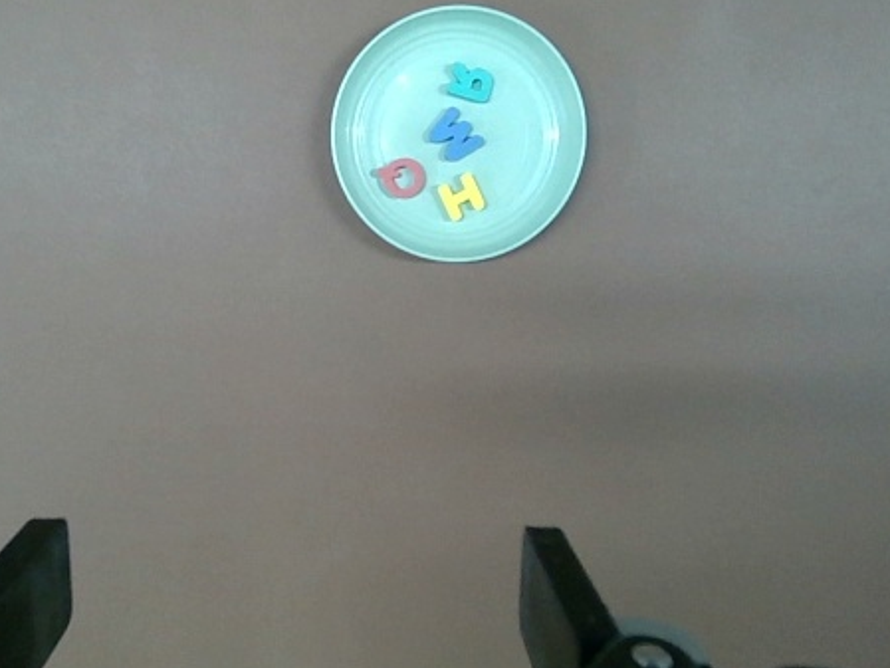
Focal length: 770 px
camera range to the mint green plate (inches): 24.3
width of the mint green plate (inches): 7.8
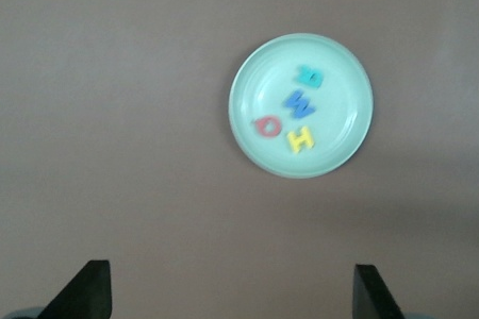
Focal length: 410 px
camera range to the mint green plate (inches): 23.4
